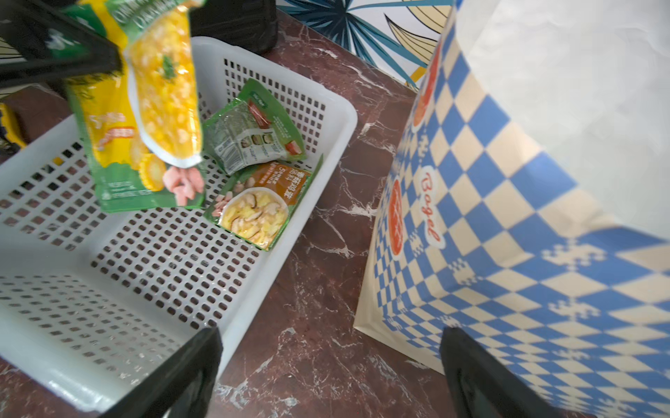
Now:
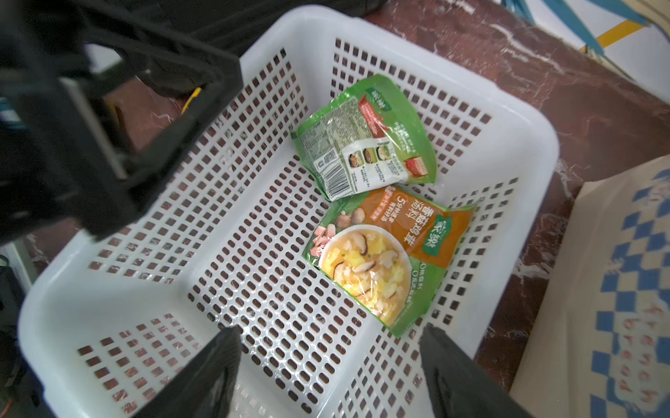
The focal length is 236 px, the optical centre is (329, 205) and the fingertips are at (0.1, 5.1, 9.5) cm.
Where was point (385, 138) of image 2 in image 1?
[269, 129]
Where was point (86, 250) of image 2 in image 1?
out of view
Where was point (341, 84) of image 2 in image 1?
[234, 92]
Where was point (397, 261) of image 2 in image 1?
[279, 210]
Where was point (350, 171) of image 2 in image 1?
[242, 150]
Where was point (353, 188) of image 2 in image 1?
[244, 162]
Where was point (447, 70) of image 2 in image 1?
[297, 78]
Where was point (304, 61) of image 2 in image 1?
[204, 76]
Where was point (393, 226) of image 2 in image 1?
[276, 186]
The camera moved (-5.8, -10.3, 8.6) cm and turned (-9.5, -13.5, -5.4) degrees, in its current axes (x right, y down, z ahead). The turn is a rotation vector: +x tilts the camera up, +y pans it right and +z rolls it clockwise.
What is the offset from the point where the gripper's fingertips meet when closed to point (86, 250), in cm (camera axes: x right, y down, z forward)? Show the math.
In image 1: out of view, so can't triangulate
Estimated depth ≈ 17.8 cm
Right of the camera ≈ -18.4 cm
Down from the camera ≈ 3.2 cm
Offset = (right, down, depth) - fingertips = (-18.4, 3.2, 17.8) - (0.1, 5.1, 9.5) = (-18.5, -1.9, 8.3) cm
Between the fingers? no
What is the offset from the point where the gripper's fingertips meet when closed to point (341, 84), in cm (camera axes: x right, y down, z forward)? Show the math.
In image 1: (234, 92)
Lens distortion: small, but non-square pixels can throw off triangulation
Estimated depth ≈ 26.8 cm
Right of the camera ≈ 1.4 cm
Down from the camera ≈ -12.9 cm
Offset = (right, down, depth) - fingertips = (1.4, -12.9, 26.8) - (0.1, 5.1, 9.5) = (1.3, -18.0, 17.3) cm
Between the fingers? no
